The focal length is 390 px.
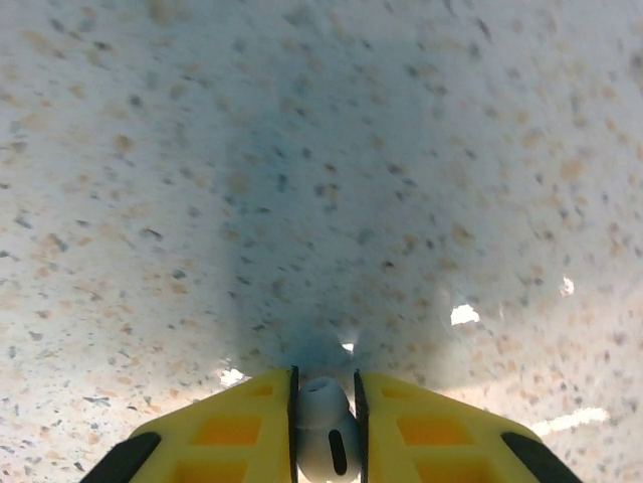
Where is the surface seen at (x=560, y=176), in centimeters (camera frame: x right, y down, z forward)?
(4.7, -1.4, 7.7)

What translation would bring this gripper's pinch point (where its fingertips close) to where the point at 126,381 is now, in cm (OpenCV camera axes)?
(-5.2, 0.0, 0.7)

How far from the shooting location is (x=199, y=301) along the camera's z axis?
0.297 feet

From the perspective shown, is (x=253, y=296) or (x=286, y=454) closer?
(x=286, y=454)

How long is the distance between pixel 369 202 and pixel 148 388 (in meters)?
0.07

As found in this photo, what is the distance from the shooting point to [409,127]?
75 millimetres

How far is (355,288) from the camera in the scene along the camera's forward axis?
0.287 feet

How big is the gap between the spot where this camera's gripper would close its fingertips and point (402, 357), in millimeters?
19

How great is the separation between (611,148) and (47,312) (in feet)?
0.42

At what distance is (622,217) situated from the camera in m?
0.08

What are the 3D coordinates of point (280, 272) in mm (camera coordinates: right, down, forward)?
(-9, 6, 87)

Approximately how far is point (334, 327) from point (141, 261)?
0.05 meters

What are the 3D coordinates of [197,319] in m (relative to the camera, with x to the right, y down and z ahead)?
(-0.029, 0.017, 0.092)

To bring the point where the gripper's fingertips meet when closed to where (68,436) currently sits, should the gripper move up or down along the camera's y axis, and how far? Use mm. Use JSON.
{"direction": "down", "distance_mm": 18}

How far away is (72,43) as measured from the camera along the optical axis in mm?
73

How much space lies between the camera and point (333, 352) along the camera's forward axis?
93 millimetres

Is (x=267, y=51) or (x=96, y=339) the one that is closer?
(x=267, y=51)

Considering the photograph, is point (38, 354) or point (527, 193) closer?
point (527, 193)

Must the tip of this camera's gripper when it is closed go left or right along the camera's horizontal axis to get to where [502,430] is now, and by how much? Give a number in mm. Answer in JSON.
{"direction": "right", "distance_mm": 27}

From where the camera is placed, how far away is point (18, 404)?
0.342 ft

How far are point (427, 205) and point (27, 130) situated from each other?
0.08m

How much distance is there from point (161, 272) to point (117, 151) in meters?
0.03

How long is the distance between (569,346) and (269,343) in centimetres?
6.9

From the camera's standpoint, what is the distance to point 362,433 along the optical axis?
8.0 centimetres

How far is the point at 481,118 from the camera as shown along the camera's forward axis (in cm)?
7.4
